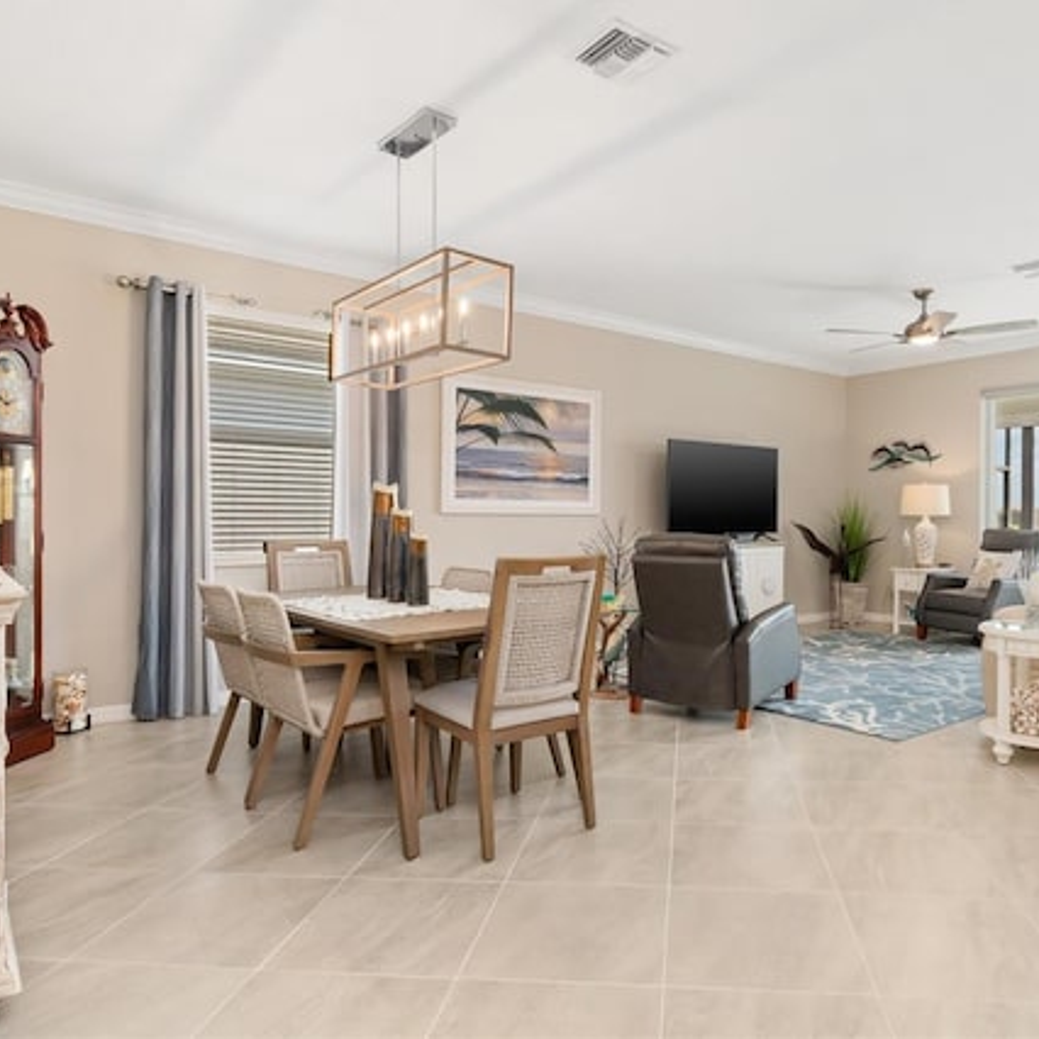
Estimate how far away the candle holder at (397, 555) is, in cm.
337.5
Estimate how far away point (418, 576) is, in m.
3.27
